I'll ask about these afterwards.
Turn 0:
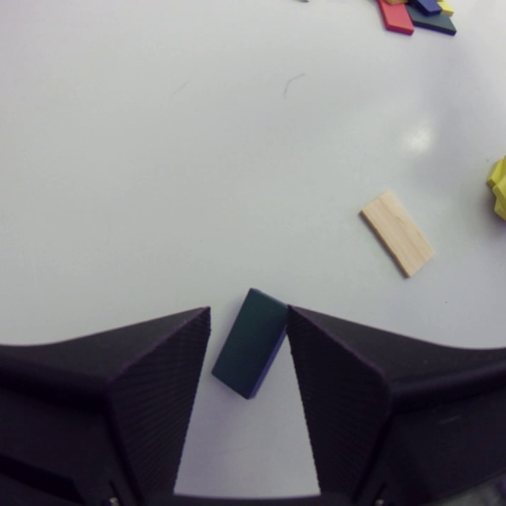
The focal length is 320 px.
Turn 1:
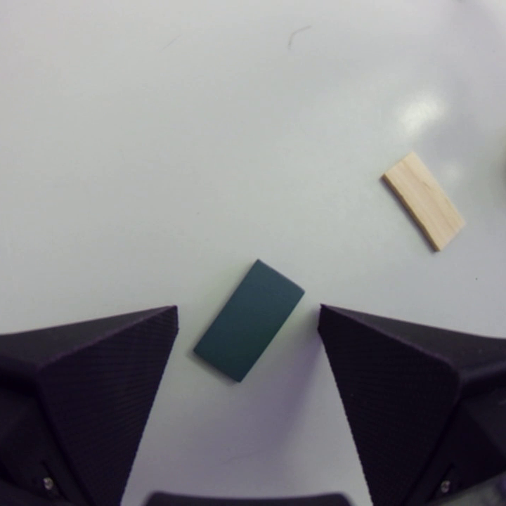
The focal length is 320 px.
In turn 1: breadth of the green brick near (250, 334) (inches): 0.9
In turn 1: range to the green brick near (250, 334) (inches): 4.4
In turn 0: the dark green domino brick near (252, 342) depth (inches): 5.1
